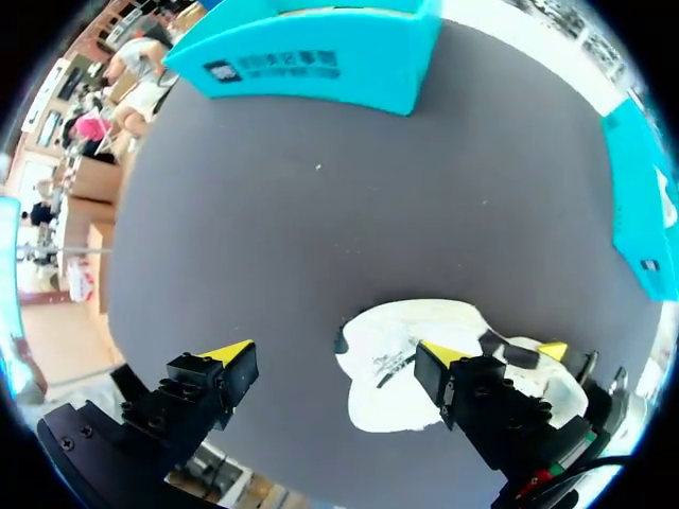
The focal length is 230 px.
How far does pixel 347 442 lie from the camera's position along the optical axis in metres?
0.236

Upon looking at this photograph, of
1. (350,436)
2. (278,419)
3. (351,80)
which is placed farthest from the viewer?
(278,419)

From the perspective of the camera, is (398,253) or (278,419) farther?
(278,419)

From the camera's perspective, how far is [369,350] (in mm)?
175

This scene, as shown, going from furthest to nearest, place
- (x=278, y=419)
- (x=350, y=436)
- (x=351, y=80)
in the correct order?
(x=278, y=419) > (x=350, y=436) > (x=351, y=80)

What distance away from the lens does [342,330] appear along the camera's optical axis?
7.62 inches

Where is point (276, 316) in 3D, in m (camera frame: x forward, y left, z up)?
(0.254, 0.073, -0.067)

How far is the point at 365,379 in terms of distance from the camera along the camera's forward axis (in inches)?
6.72

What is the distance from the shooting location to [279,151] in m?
0.254

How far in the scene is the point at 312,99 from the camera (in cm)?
24.6

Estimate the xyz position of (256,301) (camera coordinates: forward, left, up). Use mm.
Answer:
(260, 100, -51)

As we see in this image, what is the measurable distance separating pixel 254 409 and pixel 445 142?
440 millimetres

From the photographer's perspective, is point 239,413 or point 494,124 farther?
point 239,413

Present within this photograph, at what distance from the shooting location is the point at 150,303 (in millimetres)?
311

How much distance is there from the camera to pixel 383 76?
167mm

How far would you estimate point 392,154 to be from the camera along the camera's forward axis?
0.745ft

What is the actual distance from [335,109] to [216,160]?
18.6 centimetres

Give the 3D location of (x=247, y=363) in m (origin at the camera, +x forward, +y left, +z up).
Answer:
(0.086, 0.039, -0.046)

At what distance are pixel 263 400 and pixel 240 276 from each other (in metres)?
0.178

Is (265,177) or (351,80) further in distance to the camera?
(265,177)

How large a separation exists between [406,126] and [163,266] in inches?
16.57

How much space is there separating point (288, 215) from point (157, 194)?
29.7 cm

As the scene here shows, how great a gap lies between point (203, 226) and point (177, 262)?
0.081 metres
